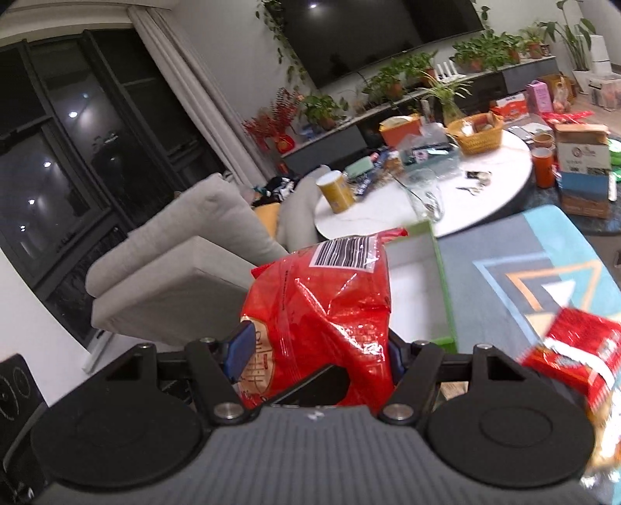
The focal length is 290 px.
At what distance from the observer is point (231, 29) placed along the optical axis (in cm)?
181.0

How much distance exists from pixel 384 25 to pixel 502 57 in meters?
1.001

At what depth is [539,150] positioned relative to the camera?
0.578 metres

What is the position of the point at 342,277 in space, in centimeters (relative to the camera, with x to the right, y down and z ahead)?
(1.3, 0.8, 12.6)

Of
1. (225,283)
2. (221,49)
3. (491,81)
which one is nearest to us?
(225,283)

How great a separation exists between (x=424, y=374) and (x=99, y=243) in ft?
5.027

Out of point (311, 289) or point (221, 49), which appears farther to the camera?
point (221, 49)

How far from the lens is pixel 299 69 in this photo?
6.624 feet

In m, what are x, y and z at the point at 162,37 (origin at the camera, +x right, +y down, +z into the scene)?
(-1.232, -1.799, 1.587)

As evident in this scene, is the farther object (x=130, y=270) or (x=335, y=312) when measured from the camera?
(x=130, y=270)

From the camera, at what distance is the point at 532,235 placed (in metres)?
0.325

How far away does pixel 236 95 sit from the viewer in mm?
2189

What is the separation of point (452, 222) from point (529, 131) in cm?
62.0

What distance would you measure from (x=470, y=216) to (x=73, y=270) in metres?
1.495

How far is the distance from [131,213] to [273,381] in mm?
1653

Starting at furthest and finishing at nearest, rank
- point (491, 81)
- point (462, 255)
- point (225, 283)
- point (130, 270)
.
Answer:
point (491, 81) → point (130, 270) → point (225, 283) → point (462, 255)

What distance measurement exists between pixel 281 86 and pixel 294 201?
172.3 cm

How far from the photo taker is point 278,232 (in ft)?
3.454

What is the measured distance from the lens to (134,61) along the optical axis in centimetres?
152.8

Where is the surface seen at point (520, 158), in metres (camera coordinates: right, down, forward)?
(0.588, -0.284, 0.629)

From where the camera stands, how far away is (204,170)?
2123mm

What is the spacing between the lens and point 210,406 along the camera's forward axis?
5.6cm
